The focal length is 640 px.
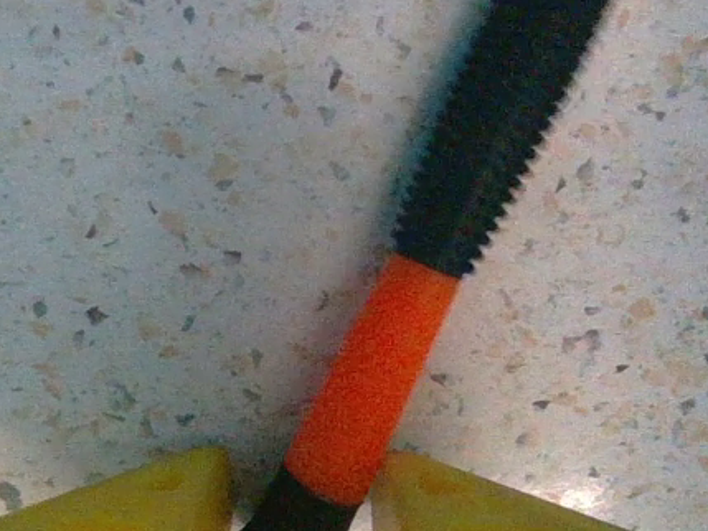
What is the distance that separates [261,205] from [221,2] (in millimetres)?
27

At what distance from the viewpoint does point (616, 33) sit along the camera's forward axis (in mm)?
90

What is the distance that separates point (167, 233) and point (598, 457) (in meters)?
0.073

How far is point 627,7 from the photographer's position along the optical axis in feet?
0.295

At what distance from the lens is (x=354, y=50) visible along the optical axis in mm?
84

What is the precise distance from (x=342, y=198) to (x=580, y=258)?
3.6 cm

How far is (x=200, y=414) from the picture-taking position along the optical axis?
0.296 ft

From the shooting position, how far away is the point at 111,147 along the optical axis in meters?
0.081

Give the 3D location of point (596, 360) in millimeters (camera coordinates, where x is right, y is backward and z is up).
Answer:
(36, -99, -14)

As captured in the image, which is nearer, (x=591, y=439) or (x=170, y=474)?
(x=170, y=474)

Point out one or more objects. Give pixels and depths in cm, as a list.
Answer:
- slim orange-and-black screwdriver (489, 104): 8.2 cm

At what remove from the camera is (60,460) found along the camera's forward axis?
0.088 metres

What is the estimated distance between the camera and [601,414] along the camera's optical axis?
10.1 centimetres

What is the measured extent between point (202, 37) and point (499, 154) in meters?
0.041

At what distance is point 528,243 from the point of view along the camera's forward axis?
94mm

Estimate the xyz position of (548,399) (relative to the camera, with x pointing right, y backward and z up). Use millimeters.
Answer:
(29, -99, -20)
